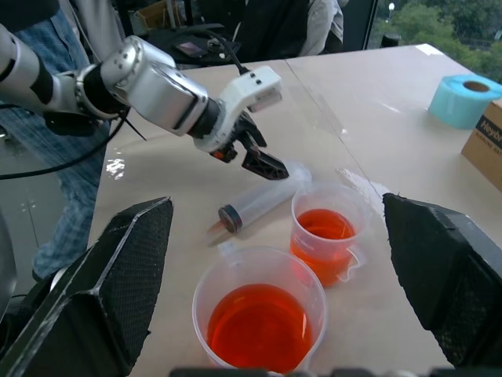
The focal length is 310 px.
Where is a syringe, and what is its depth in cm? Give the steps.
Position in the image: (255, 202)
Endpoints: (251, 190), (266, 212)
Size in pixels = √((266 - 251)² + (212 - 190)²) = 27 px
Actual size ≈ 3.4 cm
Distance = focal length · actual size / size in pixels = 310 · 3.4 / 27 = 39.0 cm
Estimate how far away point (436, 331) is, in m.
0.075
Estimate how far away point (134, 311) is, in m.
0.071
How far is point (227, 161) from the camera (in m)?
0.389
